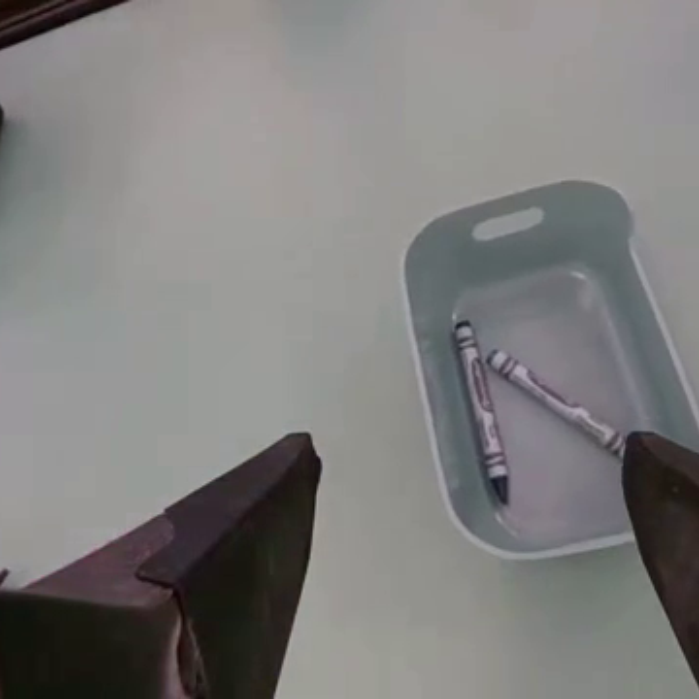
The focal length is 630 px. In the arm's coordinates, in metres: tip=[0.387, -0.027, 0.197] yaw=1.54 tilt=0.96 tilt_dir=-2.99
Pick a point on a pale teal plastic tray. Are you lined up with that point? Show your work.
Pale teal plastic tray: at (546, 284)
Going straight down, the gripper lands at: (550, 643)
Gap right in the picture ≈ 0.019 m
Gap up in the picture ≈ 0.165 m
Picture right, in the arm's axes = (cos(yaw), sin(yaw)) = (cos(1.54), sin(1.54)) = (0.031, 1.000)
Picture up, in the arm's axes = (-sin(yaw), cos(yaw)) = (-1.000, 0.031)
Move = gap right × picture right + gap up × picture up = 0.019 × (0.031, 1.000) + 0.165 × (-1.000, 0.031) = (-0.164, 0.024) m
New position = tip + move = (0.387, -0.027) + (-0.164, 0.024) = (0.223, -0.003) m
Distance to move = √((-0.164)² + 0.024²) = 0.166 m
Lined up (within 0.02 m)? 0.166 ≥ 0.02, so no
